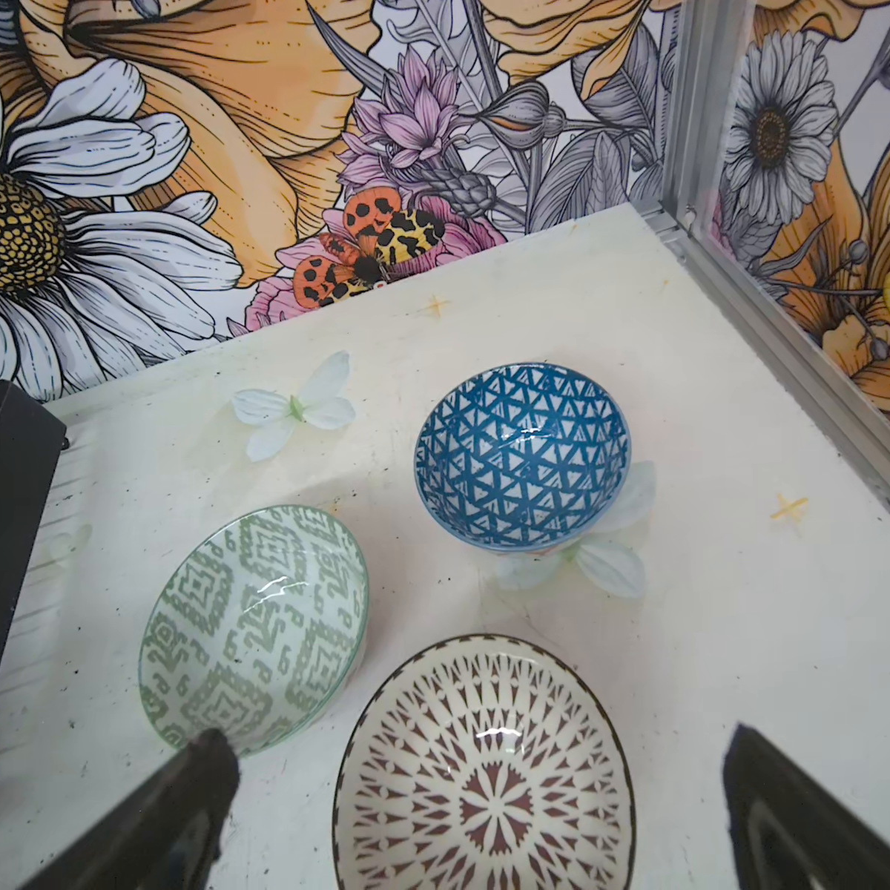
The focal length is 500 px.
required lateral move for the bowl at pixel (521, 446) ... Right.
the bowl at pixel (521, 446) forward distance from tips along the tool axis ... 230 millimetres.
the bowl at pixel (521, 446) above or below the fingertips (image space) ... Above.
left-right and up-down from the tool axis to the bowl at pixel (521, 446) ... 26 millimetres to the right, 46 millimetres down.
